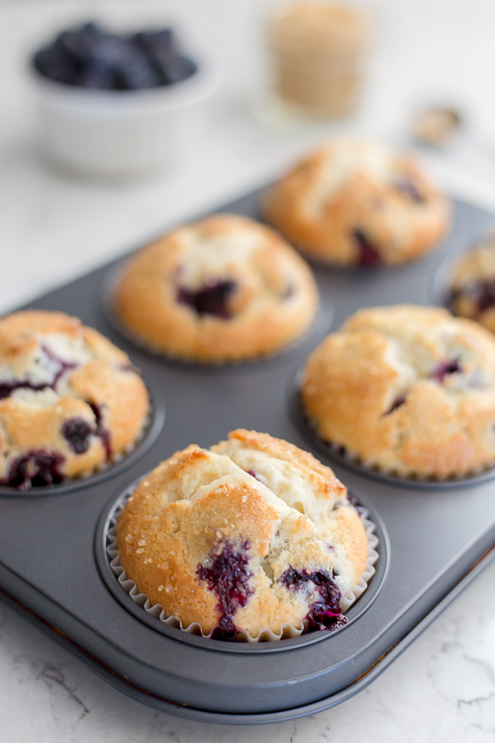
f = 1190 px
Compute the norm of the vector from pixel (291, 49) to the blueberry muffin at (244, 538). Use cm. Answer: roughly 35.4 centimetres
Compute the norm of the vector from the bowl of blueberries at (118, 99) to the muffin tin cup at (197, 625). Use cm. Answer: roughly 28.2 centimetres
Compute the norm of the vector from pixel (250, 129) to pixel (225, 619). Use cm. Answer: roughly 40.1 centimetres
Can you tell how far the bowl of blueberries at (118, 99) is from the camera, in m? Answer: The bowl of blueberries at (118, 99) sits about 0.520 metres away.
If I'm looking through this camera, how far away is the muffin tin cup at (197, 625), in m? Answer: The camera is 0.311 metres from the muffin tin cup at (197, 625).
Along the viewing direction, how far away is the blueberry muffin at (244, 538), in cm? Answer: 31.6 centimetres, roughly.
